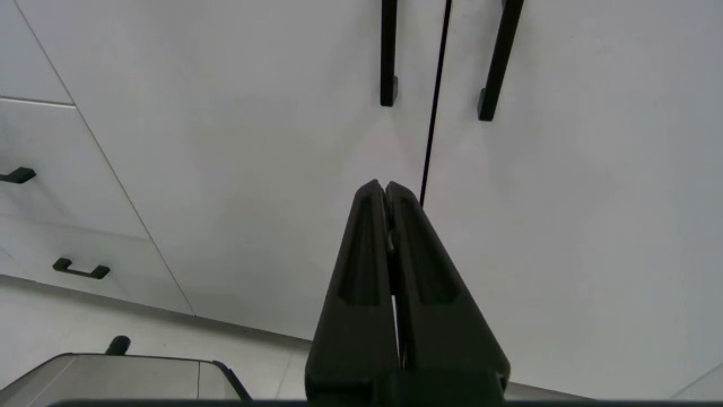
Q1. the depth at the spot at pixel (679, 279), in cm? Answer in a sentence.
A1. From the lens, the spot at pixel (679, 279) is about 36.7cm away.

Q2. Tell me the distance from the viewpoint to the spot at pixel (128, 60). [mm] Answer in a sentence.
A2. From the viewpoint of this photo, the spot at pixel (128, 60) is 336mm away.

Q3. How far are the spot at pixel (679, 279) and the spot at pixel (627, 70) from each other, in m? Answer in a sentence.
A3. The distance from the spot at pixel (679, 279) to the spot at pixel (627, 70) is 0.244m.

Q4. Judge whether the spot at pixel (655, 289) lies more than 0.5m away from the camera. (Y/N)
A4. N.

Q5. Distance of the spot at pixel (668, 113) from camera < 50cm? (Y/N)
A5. Y.

